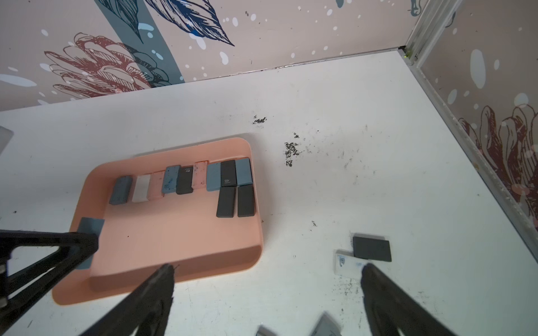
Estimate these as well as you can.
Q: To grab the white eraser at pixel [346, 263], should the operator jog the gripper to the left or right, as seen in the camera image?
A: Right.
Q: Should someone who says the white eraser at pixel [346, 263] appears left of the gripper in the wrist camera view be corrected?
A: Yes.
